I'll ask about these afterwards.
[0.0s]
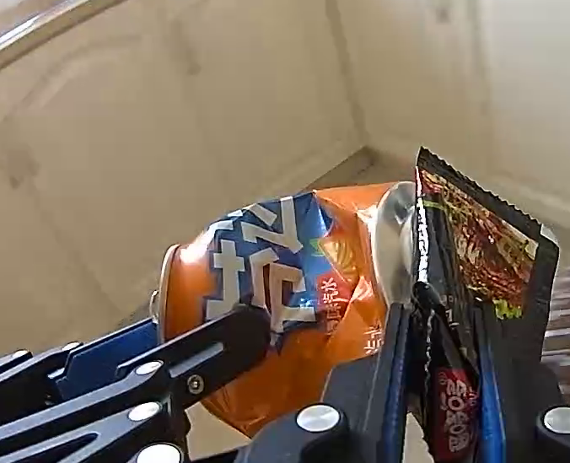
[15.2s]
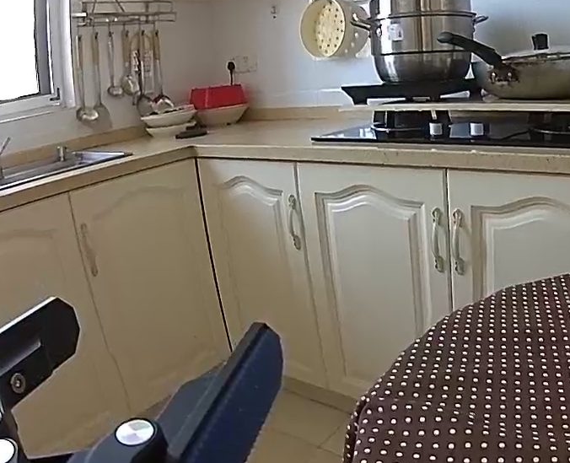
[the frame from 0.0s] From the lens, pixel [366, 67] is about 51.2 in away.
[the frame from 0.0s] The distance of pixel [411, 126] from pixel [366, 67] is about 7.7 in.
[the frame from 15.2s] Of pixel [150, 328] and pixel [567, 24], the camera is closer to pixel [567, 24].
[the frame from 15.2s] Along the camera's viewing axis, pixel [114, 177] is 53.1 in out.
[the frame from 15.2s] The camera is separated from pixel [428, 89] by 47.7 in.
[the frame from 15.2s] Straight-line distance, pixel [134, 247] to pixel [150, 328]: 9.6 in.
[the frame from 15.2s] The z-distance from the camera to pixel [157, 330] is 59.3 in.
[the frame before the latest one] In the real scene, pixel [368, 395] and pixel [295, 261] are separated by 3.6 in, point to point.
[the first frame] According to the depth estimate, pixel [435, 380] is 4.1 in from the camera.
